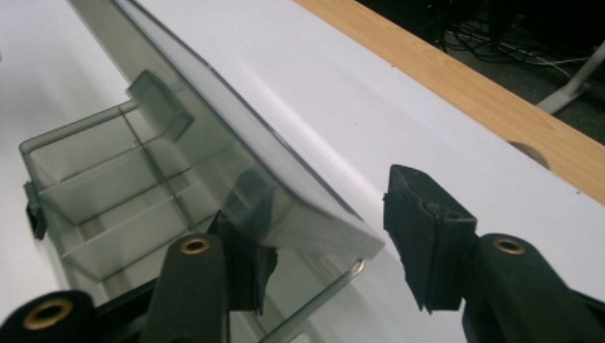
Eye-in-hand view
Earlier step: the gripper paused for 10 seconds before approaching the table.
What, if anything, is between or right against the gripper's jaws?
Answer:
A clear plastic lid's corner
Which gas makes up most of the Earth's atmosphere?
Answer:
Nitrogen
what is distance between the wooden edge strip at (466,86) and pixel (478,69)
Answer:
136.4 cm
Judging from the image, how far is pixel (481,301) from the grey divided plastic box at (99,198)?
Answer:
23.2 cm
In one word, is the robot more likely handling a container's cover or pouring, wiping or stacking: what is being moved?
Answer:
Lid
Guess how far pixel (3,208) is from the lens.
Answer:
23.0 cm
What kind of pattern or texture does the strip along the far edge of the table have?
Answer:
Light wood grain
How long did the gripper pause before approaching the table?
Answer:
The gripper paused for 10 seconds.
